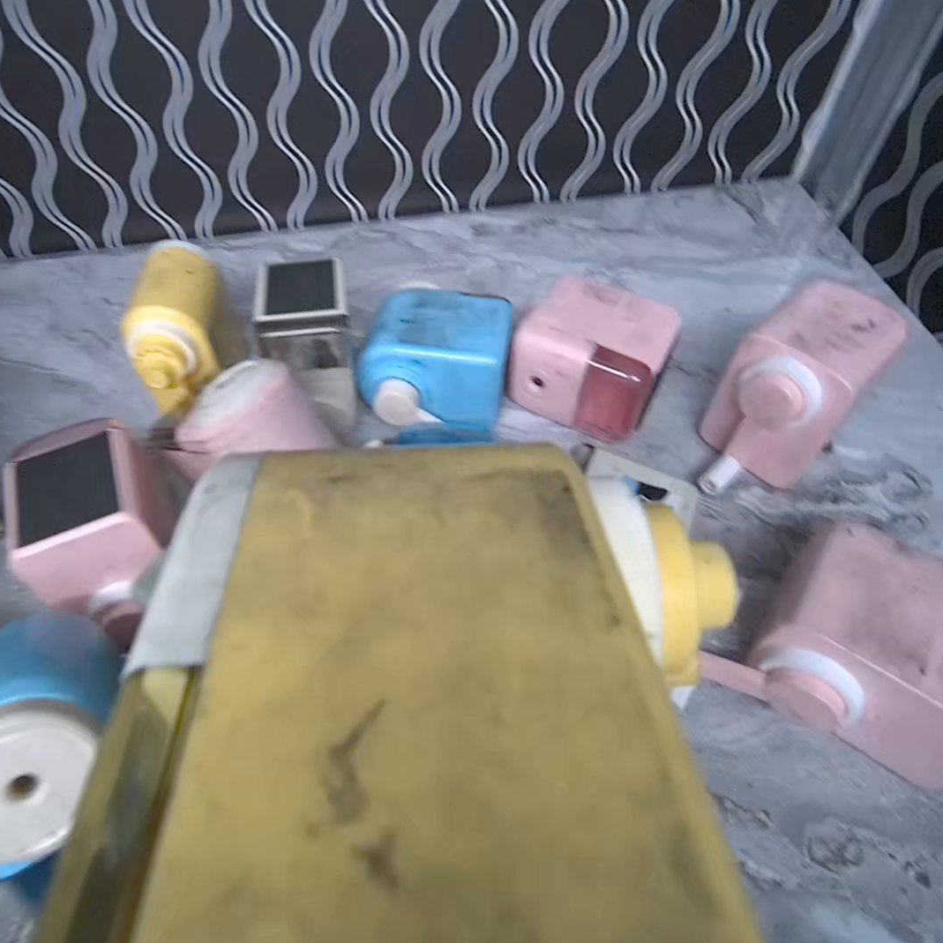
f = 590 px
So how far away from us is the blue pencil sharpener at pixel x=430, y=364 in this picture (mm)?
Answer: 326
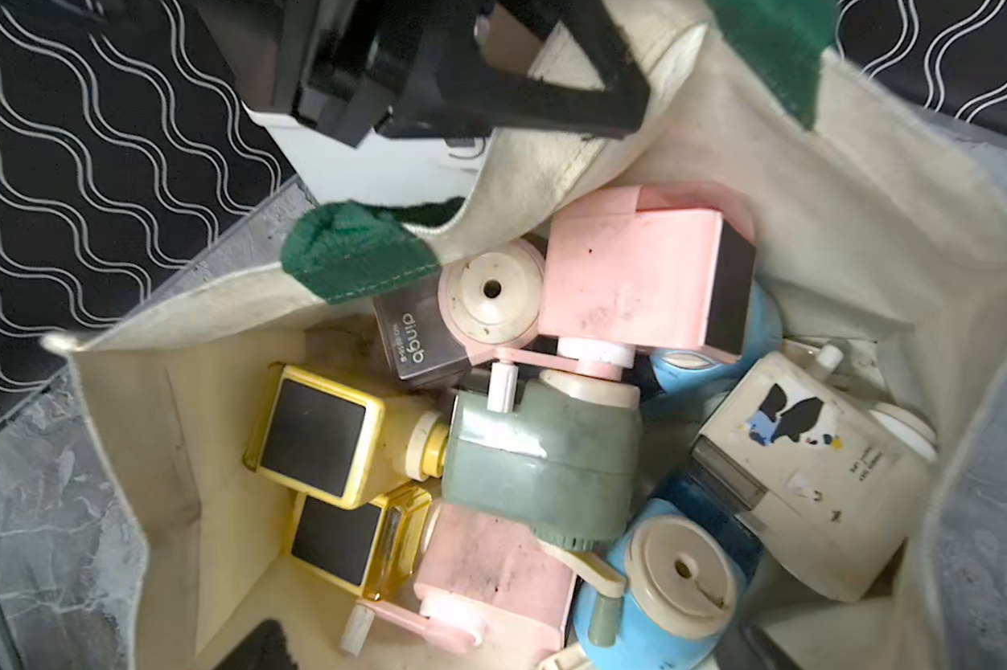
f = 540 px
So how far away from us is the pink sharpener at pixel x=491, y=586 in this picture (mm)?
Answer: 260
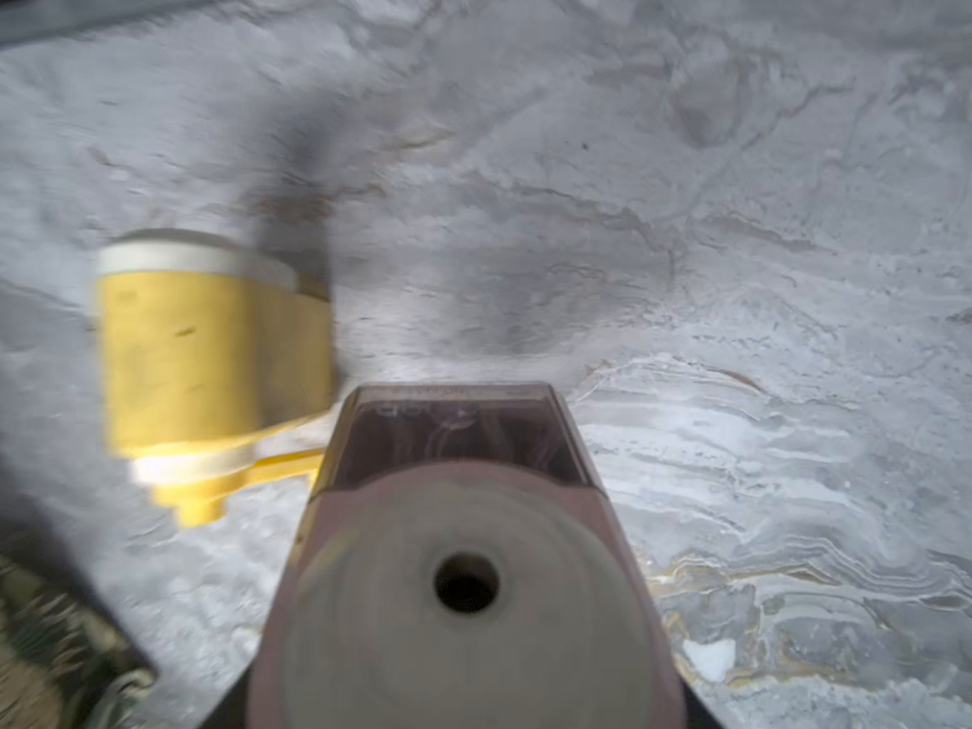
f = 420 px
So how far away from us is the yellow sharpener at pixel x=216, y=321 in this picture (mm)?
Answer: 125
